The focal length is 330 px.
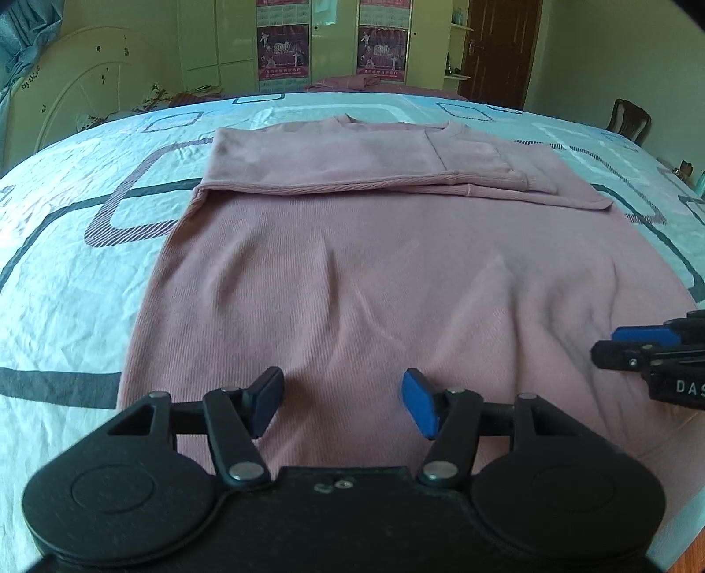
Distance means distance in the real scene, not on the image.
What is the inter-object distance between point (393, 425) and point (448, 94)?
217.6 cm

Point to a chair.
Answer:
[630,118]

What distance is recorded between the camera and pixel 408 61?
6.698 feet

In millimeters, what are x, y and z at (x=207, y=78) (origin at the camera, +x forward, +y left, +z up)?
(1932, 1057, 1694)

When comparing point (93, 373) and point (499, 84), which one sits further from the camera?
point (499, 84)

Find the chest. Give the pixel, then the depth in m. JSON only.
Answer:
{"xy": [396, 167], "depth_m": 0.297}

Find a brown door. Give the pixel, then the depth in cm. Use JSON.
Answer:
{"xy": [498, 48], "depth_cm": 226.7}

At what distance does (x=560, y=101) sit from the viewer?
7.415 ft

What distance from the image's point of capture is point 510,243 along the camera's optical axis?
0.237 meters

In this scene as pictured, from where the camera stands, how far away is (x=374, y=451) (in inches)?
4.95

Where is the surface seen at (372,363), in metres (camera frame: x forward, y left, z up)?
(0.158, -0.014, -0.031)

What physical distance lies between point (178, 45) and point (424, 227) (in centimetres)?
267.0

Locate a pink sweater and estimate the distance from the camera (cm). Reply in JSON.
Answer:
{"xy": [375, 273], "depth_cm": 20.4}

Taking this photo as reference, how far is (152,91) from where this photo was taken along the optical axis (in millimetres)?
1357

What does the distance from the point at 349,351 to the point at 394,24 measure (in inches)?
105.80

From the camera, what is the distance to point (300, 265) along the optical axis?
0.207 meters

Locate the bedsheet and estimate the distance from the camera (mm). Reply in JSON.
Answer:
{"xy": [66, 246], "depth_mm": 220}

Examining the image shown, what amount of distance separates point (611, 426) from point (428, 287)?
0.460 feet

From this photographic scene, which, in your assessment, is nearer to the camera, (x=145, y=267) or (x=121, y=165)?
(x=145, y=267)

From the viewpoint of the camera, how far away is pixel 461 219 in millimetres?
258

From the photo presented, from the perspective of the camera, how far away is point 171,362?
15.0 cm

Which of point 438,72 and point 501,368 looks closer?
point 501,368
